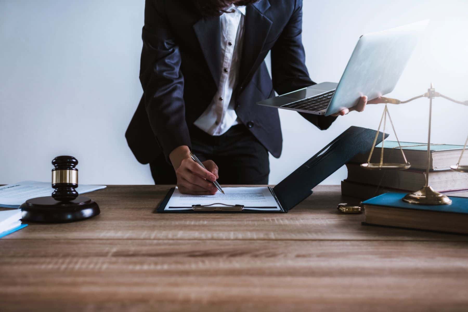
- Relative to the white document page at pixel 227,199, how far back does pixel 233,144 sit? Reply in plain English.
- Just about 47.1 cm.
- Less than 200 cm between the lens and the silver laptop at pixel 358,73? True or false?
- true
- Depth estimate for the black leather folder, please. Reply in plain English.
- About 111.7 cm.
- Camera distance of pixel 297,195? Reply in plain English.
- The depth is 110.1 cm.
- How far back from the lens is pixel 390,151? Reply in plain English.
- 116.8 cm or so.
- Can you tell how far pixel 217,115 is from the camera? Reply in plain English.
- About 156.0 cm.
